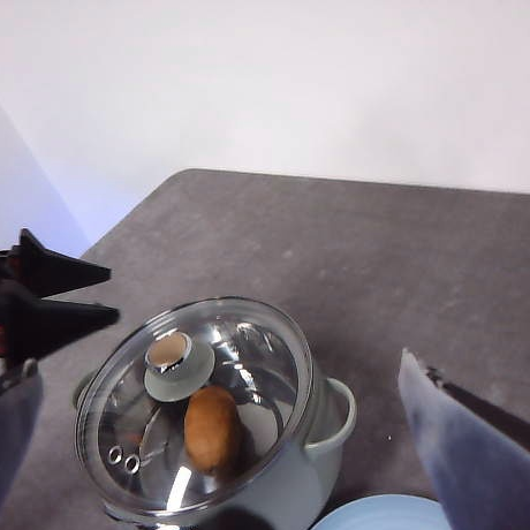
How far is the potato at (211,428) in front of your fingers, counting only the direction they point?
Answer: 285 mm
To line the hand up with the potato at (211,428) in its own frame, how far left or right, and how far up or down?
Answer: 13 mm to the left, then 237 mm down
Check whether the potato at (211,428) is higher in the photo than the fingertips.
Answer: no
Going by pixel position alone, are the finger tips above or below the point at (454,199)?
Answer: below
